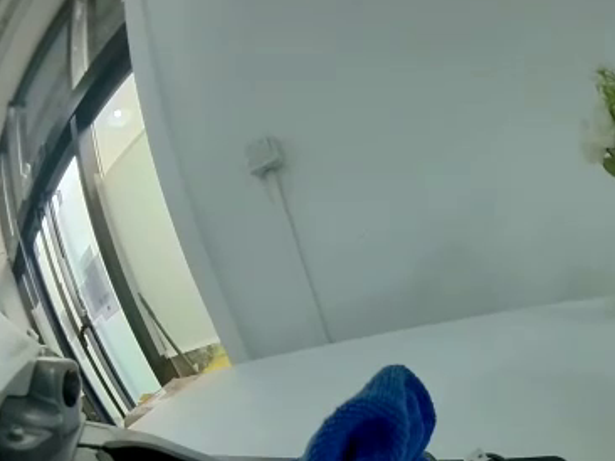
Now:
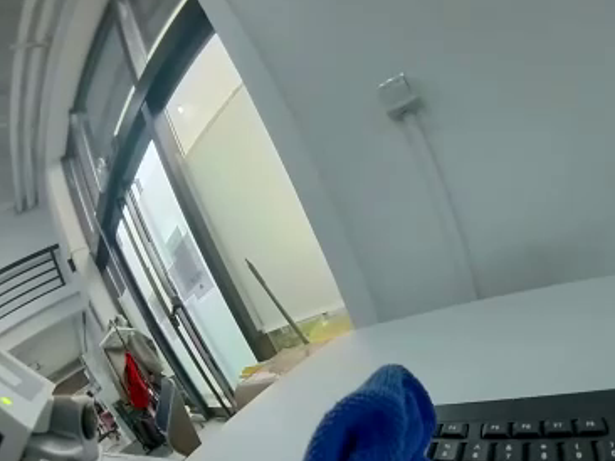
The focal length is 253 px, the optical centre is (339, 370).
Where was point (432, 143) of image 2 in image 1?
[289, 202]
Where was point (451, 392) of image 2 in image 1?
[219, 441]
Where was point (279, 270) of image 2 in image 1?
[180, 298]
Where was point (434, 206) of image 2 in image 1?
[289, 259]
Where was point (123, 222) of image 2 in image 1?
[41, 234]
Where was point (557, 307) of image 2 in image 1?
[351, 361]
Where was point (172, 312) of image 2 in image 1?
[81, 331]
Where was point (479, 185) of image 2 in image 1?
[327, 242]
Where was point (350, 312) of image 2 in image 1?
[225, 349]
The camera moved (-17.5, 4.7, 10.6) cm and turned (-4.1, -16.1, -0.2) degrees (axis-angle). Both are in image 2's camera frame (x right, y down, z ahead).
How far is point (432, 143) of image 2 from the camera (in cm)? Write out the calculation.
In image 1: (289, 202)
Lens distortion: too large to triangulate
Depth by eye ≈ 43.5 cm
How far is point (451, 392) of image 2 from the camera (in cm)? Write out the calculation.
In image 1: (219, 441)
Lens distortion: too large to triangulate
Depth by eye ≈ 23.8 cm
